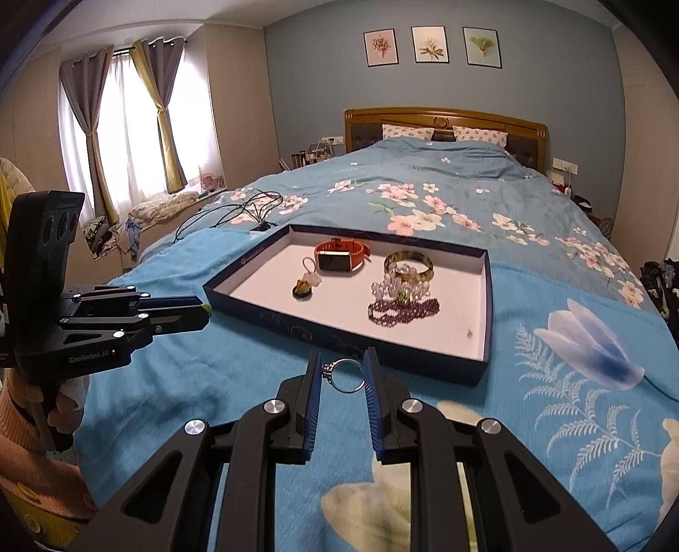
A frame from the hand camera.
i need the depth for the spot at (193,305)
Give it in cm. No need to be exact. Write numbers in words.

sixteen centimetres

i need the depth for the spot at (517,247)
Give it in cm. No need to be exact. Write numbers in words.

fifty centimetres

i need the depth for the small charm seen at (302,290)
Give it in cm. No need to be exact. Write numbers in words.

twenty-nine centimetres

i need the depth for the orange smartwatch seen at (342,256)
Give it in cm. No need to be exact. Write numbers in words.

thirty-one centimetres

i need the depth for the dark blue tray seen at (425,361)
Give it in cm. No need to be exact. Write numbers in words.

eighteen centimetres

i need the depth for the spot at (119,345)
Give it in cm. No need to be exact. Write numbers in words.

ten centimetres

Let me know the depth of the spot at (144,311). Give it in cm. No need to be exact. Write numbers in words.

fourteen centimetres

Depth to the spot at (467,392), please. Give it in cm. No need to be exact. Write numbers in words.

seventeen centimetres

